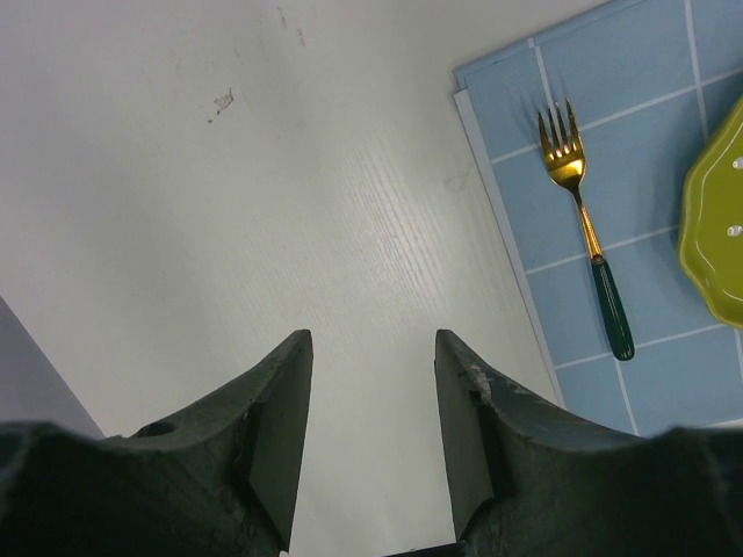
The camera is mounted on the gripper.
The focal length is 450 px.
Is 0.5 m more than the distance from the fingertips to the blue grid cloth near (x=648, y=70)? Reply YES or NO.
YES.

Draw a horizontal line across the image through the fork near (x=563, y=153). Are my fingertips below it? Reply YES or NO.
YES.

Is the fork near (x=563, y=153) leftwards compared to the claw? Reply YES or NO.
NO.

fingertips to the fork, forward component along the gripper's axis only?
0.161 m.

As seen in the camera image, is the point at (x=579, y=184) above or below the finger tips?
Above.

